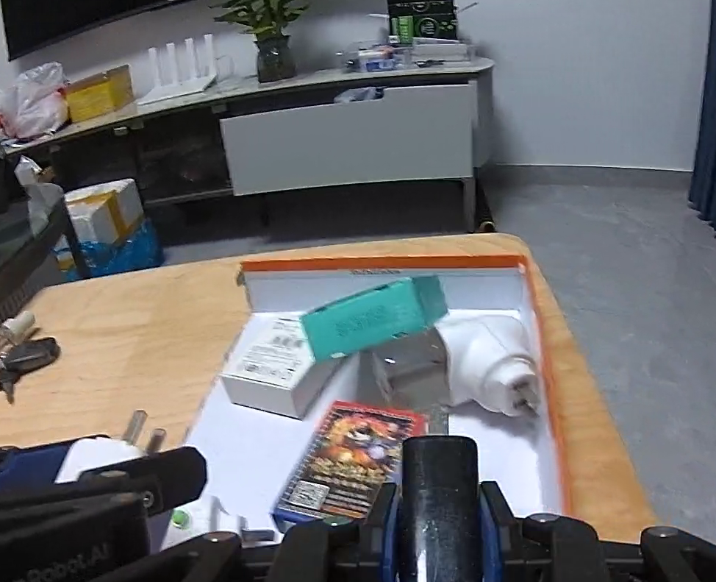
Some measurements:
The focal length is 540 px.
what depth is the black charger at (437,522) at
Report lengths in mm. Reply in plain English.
Looks like 110 mm.
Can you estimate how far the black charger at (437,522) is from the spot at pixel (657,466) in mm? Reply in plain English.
About 755 mm.
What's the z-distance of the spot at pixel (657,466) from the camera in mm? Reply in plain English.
697 mm or so.
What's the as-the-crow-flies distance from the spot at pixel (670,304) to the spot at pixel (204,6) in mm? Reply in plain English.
Roughly 1537 mm in a straight line.
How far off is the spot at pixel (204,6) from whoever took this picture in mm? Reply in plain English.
Somewhere near 1487 mm.
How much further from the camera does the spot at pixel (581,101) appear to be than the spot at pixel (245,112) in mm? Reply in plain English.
Looks like 218 mm.
